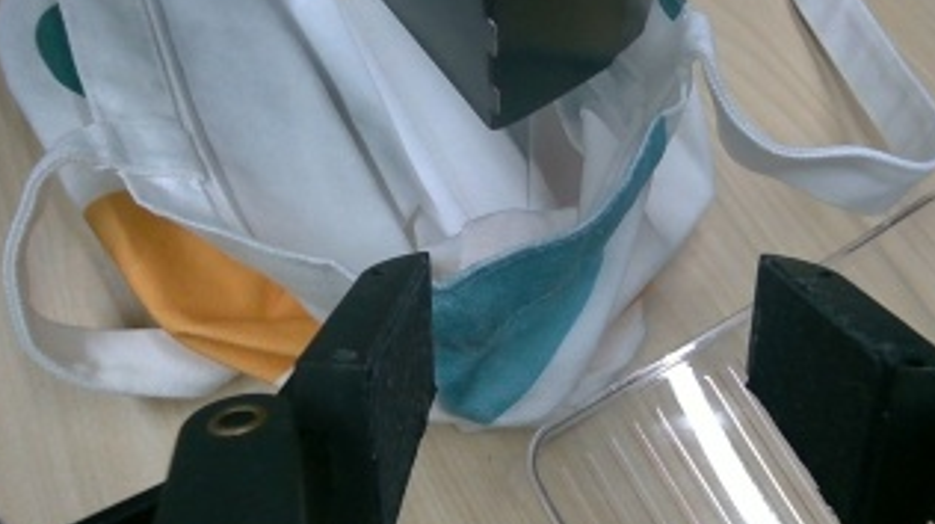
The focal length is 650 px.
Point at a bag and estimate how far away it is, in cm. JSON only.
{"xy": [273, 155], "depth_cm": 22.5}
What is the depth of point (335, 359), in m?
0.07
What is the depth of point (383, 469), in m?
0.07
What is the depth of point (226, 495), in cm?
5.6
